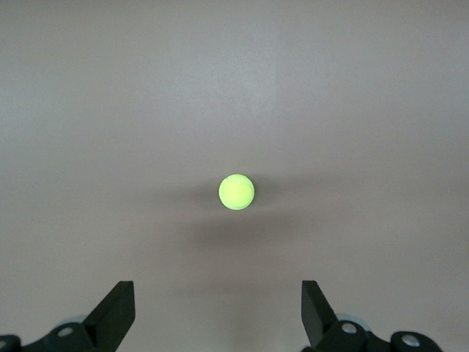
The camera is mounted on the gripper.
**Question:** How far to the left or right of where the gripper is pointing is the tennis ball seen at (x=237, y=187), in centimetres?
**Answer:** right: 1.0cm

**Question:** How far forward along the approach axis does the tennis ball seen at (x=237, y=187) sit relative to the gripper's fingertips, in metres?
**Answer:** approx. 0.319m

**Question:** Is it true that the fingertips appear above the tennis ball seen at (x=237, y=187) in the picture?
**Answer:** no

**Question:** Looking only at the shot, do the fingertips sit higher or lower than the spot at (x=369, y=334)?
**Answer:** higher

